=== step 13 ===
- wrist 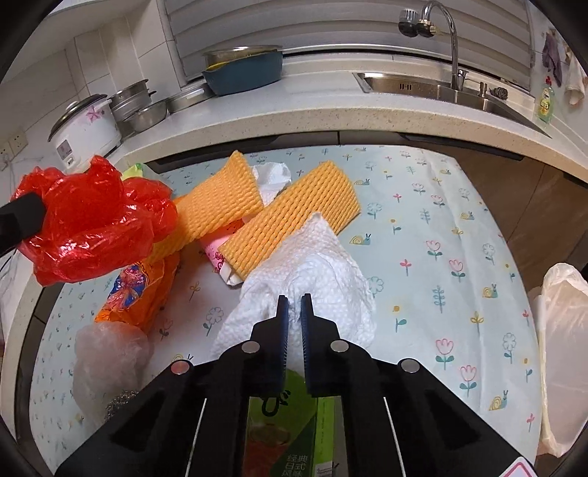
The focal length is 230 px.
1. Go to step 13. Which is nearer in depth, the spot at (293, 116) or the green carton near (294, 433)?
the green carton near (294, 433)
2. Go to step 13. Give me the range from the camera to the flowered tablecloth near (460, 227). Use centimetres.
19.8 centimeters
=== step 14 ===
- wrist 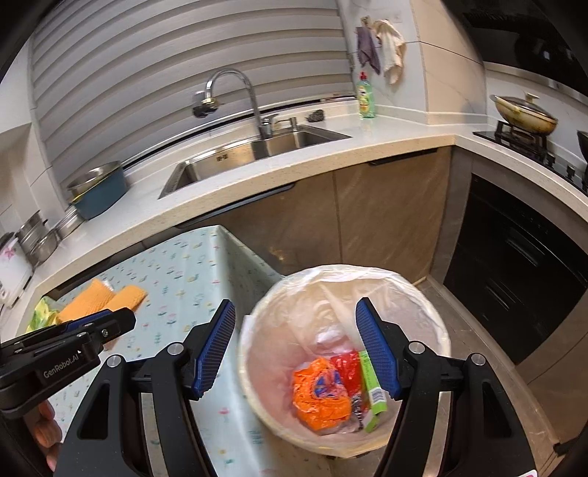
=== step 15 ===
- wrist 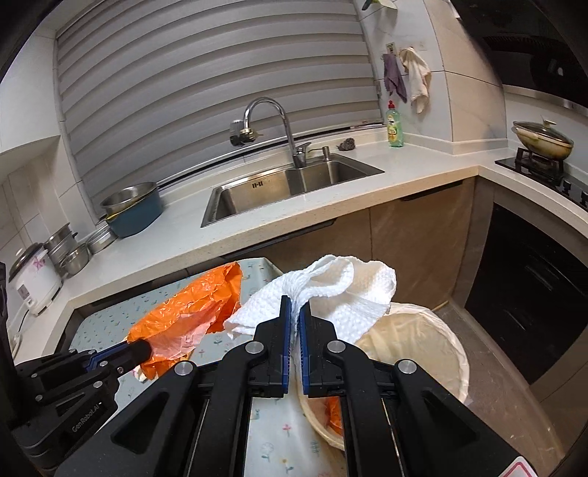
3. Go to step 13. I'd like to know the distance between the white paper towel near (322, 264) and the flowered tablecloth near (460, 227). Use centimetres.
17.3 centimeters
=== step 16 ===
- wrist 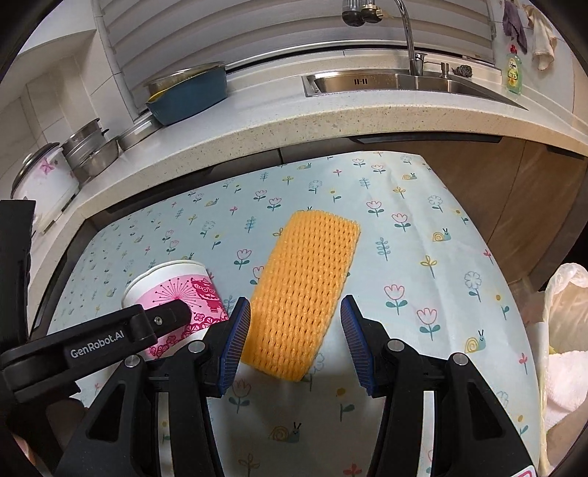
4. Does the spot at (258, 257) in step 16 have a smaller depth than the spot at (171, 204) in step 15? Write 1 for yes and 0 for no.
1
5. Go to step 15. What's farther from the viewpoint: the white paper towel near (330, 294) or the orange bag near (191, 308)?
the orange bag
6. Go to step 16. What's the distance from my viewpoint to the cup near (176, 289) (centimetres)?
15.8 centimeters
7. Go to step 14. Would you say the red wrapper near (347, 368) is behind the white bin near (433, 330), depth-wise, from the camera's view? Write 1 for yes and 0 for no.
1
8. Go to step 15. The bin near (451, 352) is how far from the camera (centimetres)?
25.8 centimeters
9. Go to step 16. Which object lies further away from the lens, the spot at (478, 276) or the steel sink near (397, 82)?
the steel sink near (397, 82)
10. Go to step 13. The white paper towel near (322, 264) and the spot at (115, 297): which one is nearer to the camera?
the white paper towel near (322, 264)
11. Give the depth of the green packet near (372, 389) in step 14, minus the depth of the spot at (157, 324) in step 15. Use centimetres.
14.1 centimeters
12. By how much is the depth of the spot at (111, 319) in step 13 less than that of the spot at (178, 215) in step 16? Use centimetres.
14.8 centimeters
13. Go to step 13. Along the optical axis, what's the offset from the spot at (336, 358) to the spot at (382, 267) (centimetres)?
11.3 centimeters
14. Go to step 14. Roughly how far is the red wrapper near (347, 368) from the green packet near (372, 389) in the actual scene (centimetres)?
8.0 centimeters
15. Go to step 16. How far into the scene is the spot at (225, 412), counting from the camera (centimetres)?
11.9 centimeters
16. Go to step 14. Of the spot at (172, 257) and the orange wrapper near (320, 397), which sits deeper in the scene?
the spot at (172, 257)
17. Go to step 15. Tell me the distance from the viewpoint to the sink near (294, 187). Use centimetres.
98.7 centimeters
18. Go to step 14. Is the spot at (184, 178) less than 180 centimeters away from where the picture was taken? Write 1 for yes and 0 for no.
1
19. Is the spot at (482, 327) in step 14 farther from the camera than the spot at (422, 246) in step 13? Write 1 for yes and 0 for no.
1
